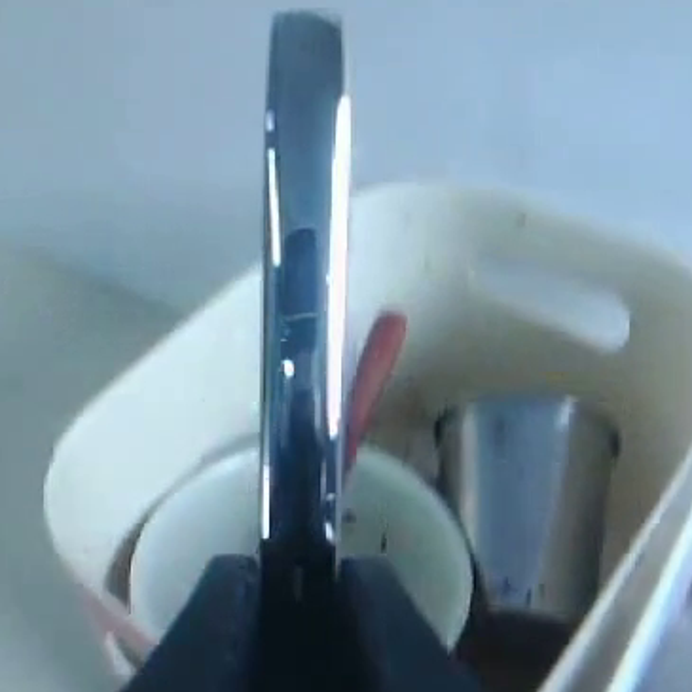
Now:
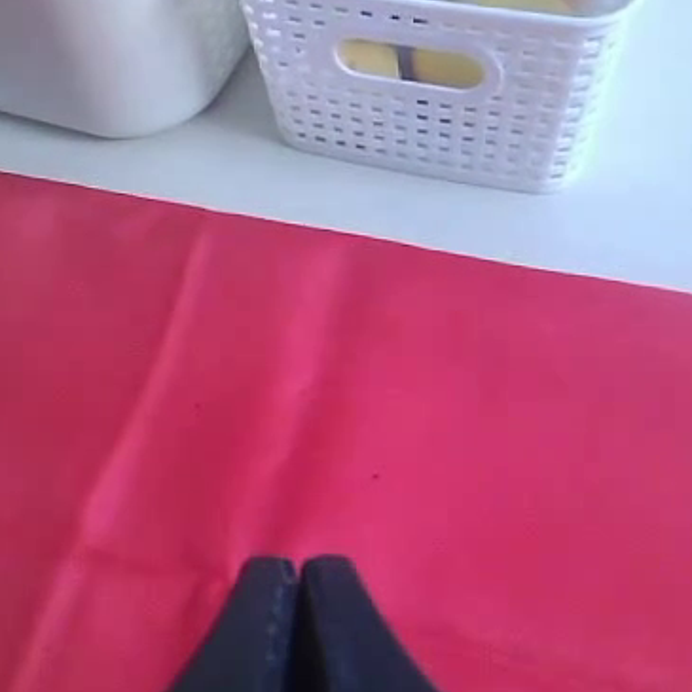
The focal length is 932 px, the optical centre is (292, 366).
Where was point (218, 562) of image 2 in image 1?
out of view
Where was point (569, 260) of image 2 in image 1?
out of view
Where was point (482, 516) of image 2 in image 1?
out of view
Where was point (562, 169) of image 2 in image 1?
out of view
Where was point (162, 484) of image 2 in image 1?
out of view
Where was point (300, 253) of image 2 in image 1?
out of view
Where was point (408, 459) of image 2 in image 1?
out of view
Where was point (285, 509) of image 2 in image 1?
out of view
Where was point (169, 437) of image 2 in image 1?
out of view
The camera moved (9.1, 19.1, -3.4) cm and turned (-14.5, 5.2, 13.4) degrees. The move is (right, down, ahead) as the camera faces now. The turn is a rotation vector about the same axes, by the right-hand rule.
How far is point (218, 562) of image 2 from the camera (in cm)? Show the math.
Same point in image 1: out of view, so can't triangulate
Depth ≈ 30.0 cm
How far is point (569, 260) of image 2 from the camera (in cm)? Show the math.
Same point in image 1: out of view, so can't triangulate
Depth ≈ 35.0 cm
